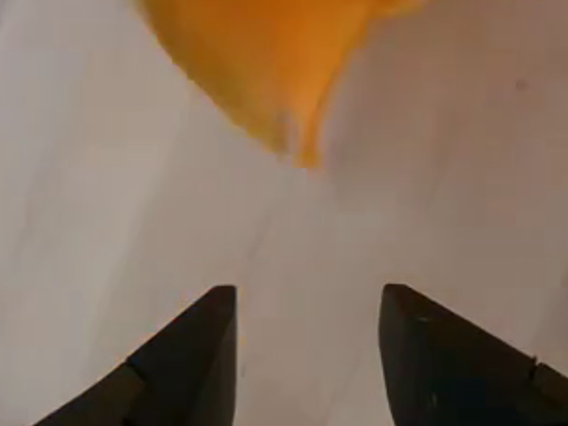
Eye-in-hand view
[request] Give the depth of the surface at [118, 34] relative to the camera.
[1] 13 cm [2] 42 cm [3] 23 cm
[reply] [3] 23 cm
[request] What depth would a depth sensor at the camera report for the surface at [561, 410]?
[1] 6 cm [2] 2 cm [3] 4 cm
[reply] [1] 6 cm
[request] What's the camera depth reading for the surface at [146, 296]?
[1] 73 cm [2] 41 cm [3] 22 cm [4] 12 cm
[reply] [3] 22 cm
